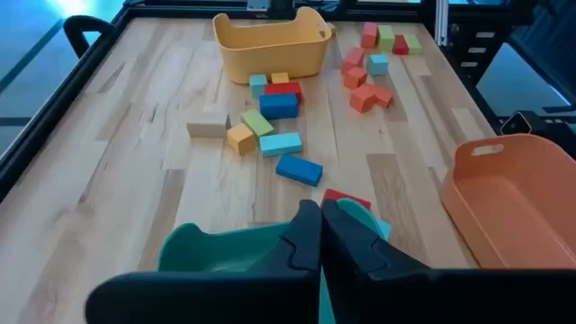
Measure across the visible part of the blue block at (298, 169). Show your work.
Real size ≈ 6.2 cm
Edges: (278, 162), (320, 177)
Apparent size = √((320 - 278)² + (177 - 162)²) = 45 px
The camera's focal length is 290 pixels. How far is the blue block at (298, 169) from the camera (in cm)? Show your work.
Distance = focal length · real size / apparent size = 290 · 6.2 / 45 = 40.0 cm
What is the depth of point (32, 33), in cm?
227.0
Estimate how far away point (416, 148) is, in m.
0.456
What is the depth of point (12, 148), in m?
0.406
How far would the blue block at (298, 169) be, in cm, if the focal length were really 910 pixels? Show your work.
Distance = focal length · real size / apparent size = 910 · 6.2 / 45 = 125.4 cm
